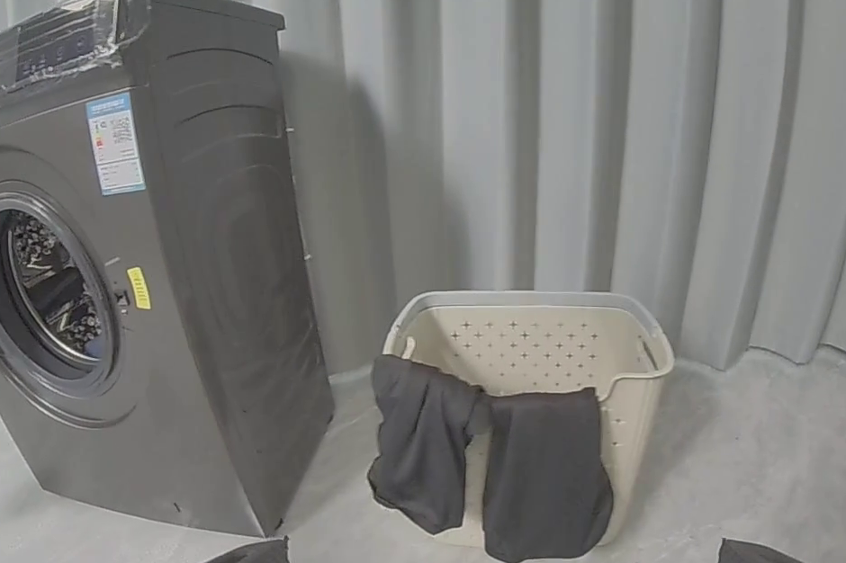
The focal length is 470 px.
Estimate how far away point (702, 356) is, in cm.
117.1
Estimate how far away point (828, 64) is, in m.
0.850
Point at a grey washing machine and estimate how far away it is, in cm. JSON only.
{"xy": [109, 261], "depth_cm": 49.0}
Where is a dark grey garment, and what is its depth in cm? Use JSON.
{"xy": [547, 486], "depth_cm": 56.7}
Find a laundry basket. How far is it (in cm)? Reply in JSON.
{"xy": [505, 342], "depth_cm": 81.2}
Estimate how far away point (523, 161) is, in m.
0.960
